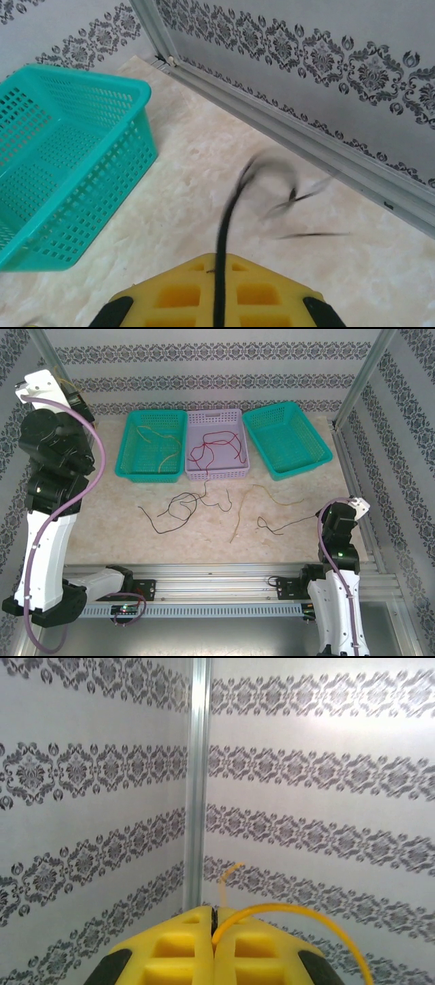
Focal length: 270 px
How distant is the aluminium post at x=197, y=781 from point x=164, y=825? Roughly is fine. Around 130 millimeters
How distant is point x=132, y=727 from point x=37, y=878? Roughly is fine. Around 258 millimeters
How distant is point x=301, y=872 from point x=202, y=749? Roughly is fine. Around 345 millimeters
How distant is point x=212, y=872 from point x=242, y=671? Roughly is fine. Around 458 millimeters
